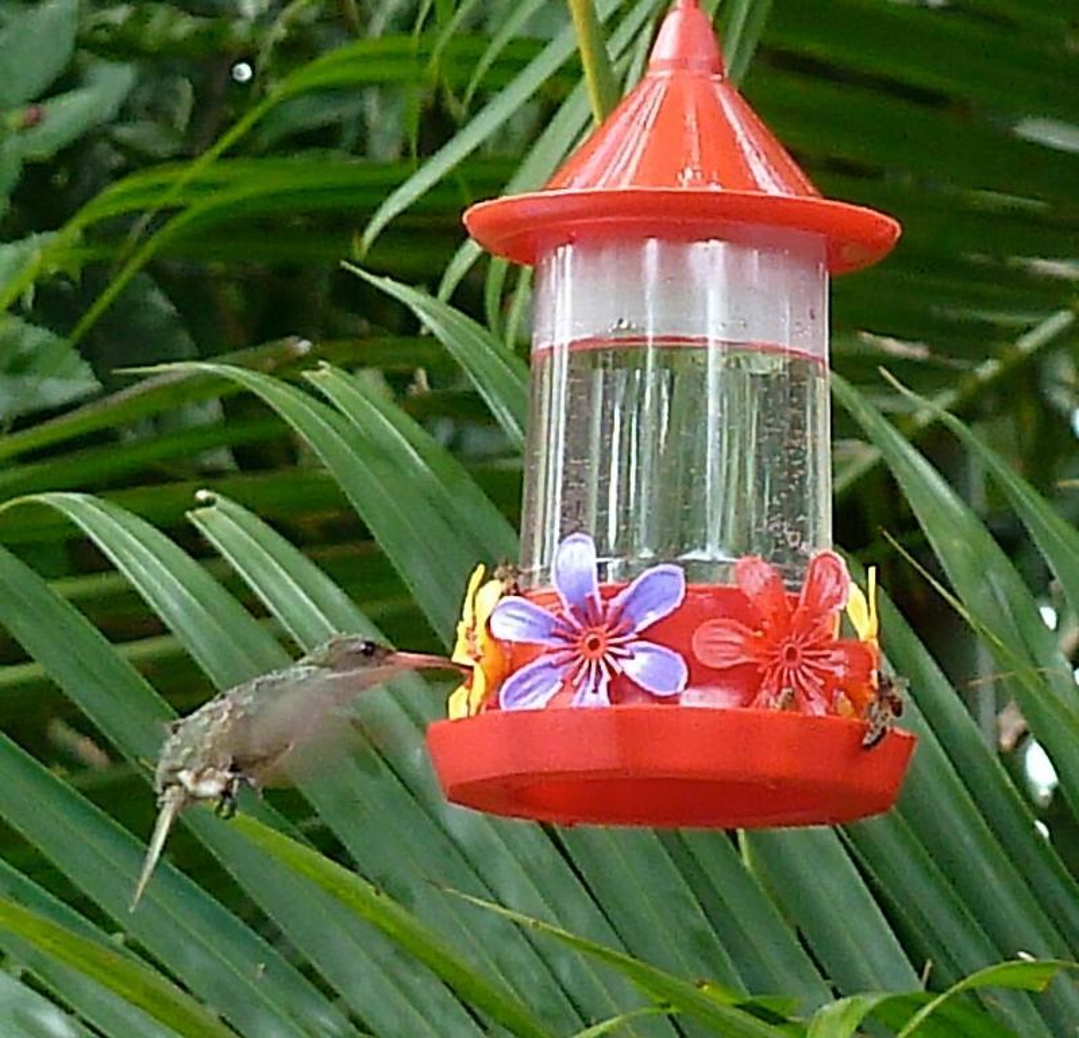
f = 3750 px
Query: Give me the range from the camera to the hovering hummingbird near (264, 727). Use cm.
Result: 108.6 cm
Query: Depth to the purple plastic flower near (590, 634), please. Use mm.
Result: 959 mm
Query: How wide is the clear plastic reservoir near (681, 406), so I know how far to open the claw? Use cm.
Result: 8.6 cm
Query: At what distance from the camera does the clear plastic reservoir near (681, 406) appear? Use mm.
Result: 1076 mm
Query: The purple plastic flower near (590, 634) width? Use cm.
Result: 5.0 cm
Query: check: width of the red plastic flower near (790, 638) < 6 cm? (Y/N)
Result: Y
